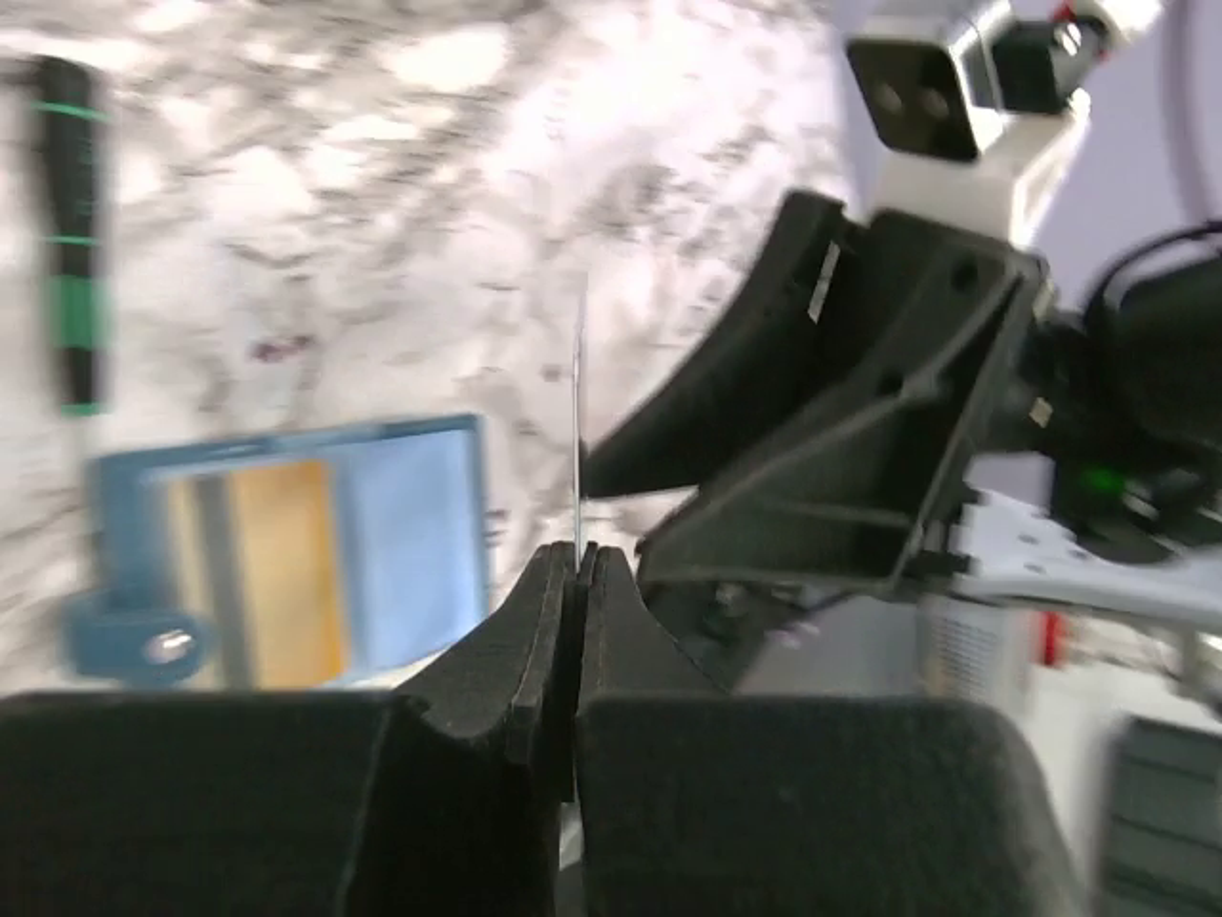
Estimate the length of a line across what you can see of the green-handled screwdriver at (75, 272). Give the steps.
Actual size ~ 13.1 cm
Endpoints: (65, 60), (88, 509)
Apparent size = sqrt((88 - 65)**2 + (509 - 60)**2) = 450 px
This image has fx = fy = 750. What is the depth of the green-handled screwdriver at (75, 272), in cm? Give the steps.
Depth = focal length * actual size / apparent size = 750 * 13.1 / 450 = 21.8 cm
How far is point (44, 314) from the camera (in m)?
0.22
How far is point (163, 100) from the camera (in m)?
0.24
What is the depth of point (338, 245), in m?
0.29
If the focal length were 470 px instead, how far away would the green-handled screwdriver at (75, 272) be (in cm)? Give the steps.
Depth = focal length * actual size / apparent size = 470 * 13.1 / 450 = 13.7 cm
